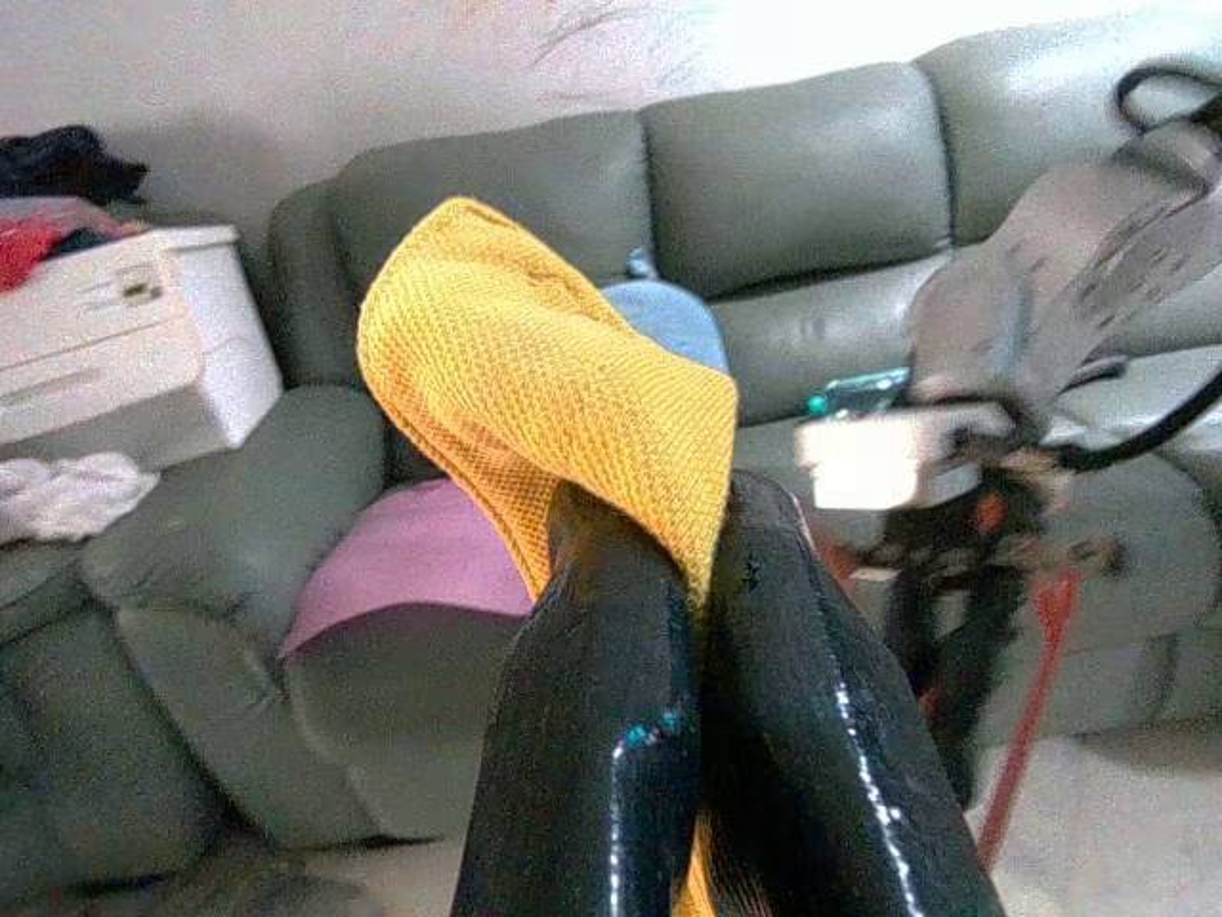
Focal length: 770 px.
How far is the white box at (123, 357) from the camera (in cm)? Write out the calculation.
Physical size ≈ 27.2 cm
Edge pixels: (93, 248), (154, 467)
Size in the image = √((154 - 93)² + (467 - 248)²) = 227 px
Distance = focal length × physical size / size in the image = 770 × 27.2 / 227 = 92.3 cm
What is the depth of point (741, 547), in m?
0.071
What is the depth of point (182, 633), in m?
0.956
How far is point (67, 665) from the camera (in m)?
0.967
